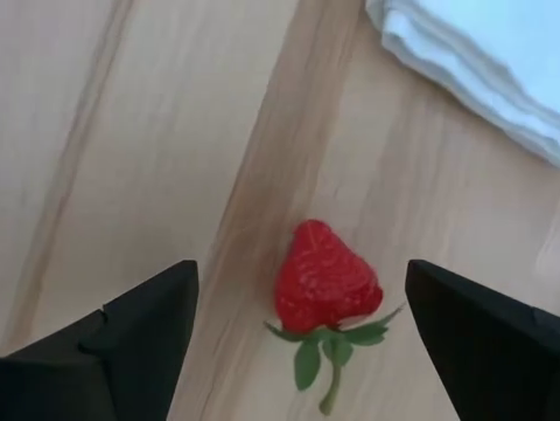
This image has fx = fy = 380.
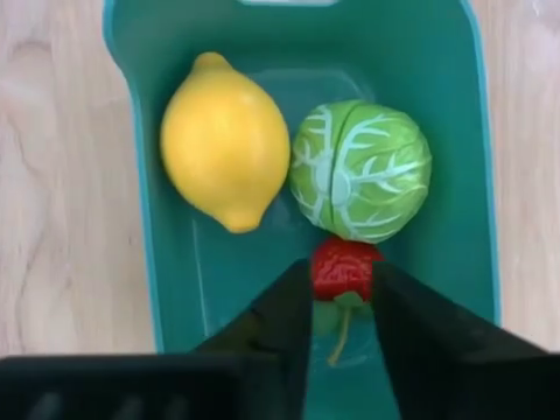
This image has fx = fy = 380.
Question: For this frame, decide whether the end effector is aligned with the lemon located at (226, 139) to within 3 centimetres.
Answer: No

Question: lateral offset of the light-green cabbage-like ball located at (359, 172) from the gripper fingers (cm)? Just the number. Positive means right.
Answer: 0.5

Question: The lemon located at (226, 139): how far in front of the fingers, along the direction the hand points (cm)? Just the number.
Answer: 1.1

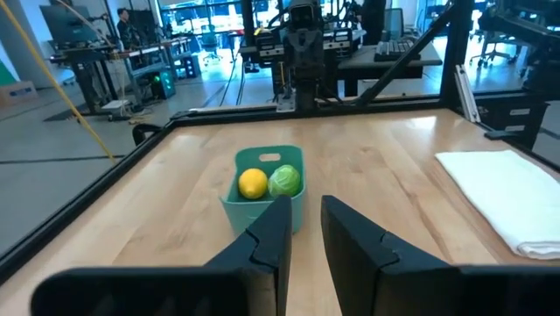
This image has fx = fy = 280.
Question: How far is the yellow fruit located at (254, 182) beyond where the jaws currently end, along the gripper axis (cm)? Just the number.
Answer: 26.1

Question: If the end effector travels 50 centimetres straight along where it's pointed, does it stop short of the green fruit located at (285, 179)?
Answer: No

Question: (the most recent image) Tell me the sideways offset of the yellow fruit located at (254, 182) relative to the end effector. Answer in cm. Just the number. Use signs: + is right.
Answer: -5.0

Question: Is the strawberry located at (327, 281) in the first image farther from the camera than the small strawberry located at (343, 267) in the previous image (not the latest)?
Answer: No

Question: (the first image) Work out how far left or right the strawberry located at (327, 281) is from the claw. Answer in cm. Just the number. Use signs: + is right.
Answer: 0.5

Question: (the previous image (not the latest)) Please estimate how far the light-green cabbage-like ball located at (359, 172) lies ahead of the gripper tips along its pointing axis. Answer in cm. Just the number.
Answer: 1.7

